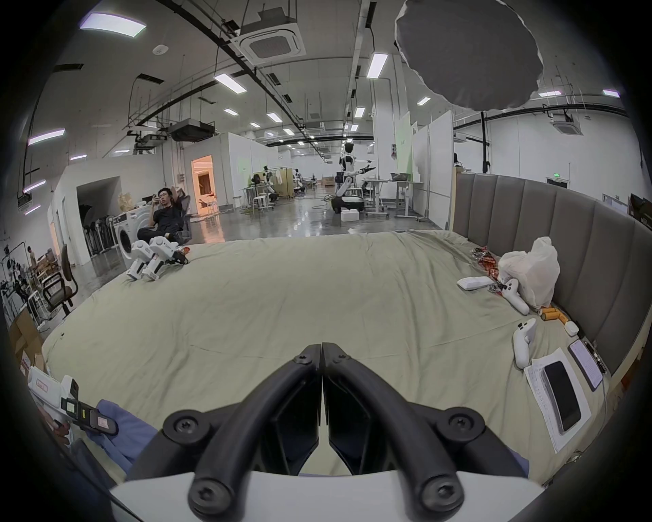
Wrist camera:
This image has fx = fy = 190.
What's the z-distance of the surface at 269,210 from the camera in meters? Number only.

5.24

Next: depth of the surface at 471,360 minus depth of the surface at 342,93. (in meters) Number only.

-4.83

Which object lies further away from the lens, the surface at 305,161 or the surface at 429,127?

surface at 305,161

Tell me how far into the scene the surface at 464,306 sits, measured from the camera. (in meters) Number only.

0.41

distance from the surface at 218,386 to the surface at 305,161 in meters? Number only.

7.21

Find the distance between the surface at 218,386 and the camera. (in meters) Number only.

0.25

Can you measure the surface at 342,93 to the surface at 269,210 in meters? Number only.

4.96

